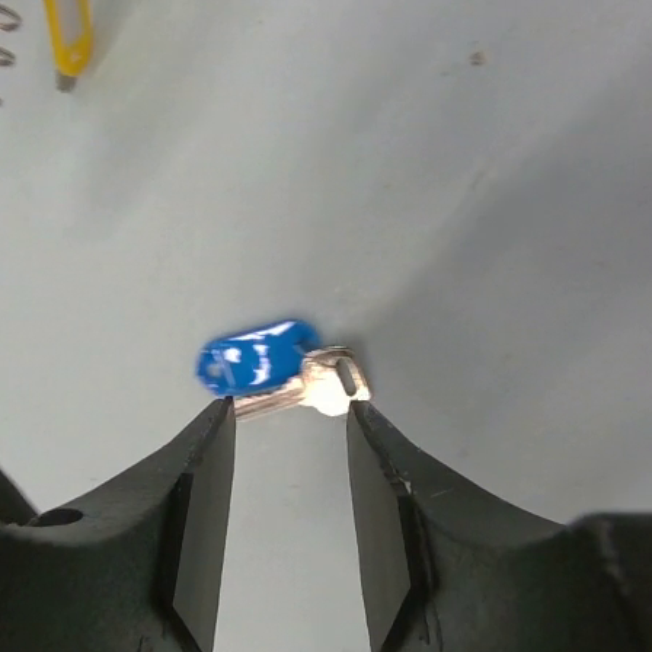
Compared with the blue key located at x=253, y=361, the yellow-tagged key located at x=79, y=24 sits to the left in the photo.
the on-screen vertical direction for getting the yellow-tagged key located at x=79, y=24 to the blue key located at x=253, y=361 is down
